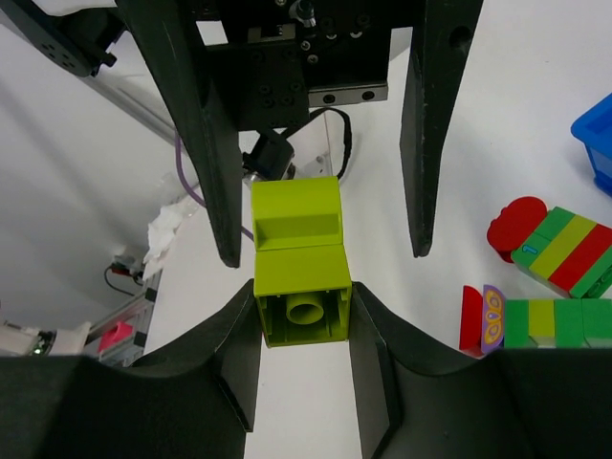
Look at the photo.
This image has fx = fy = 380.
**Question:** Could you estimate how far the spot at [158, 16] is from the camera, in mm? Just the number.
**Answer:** 118

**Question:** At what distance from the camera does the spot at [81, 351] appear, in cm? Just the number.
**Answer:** 96.7

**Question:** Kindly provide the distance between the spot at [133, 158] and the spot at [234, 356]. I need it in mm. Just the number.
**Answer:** 1069

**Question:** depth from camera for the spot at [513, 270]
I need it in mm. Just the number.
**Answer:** 373

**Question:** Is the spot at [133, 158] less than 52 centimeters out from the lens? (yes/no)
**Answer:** no

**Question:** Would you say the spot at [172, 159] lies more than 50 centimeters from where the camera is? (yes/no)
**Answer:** yes

